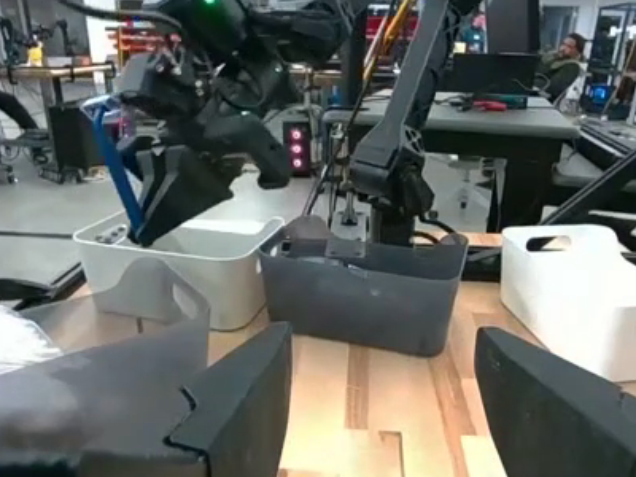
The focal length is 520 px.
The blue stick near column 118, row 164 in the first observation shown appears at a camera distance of 42.0 cm.
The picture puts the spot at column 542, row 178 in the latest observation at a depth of 90.6 cm.
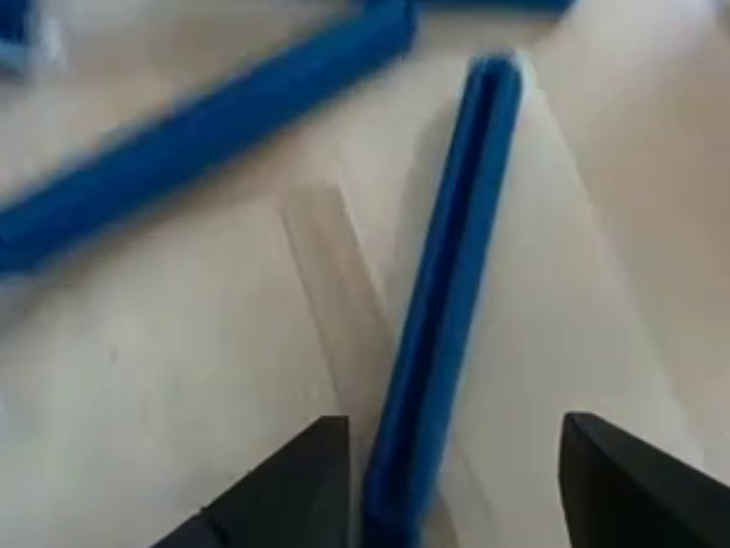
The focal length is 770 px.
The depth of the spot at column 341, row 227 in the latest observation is 13.6 cm.
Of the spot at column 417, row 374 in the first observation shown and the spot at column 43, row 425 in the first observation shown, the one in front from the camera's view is the spot at column 43, row 425 in the first observation shown.
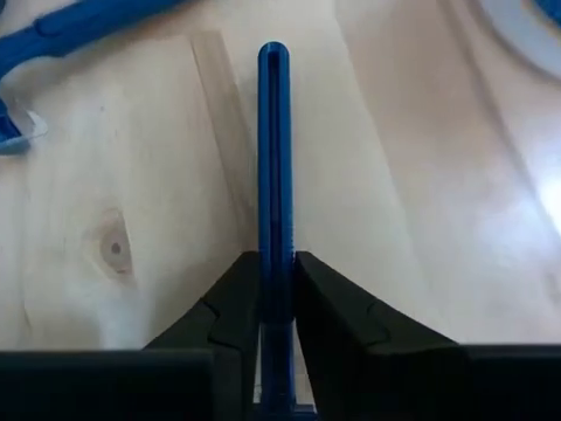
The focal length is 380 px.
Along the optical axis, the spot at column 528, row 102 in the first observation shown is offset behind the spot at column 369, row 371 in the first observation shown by 72.0 cm.
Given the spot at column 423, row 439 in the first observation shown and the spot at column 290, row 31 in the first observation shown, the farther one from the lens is the spot at column 290, row 31 in the first observation shown.
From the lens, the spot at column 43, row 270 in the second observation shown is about 12.9 cm away.
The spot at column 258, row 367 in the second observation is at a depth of 12.5 cm.
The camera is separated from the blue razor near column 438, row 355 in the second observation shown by 12.1 cm.
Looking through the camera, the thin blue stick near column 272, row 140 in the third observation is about 10.9 cm away.
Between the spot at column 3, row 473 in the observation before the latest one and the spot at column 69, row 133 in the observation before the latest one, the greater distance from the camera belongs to the spot at column 69, row 133 in the observation before the latest one.
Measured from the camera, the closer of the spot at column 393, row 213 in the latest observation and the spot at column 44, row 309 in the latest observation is the spot at column 44, row 309 in the latest observation.
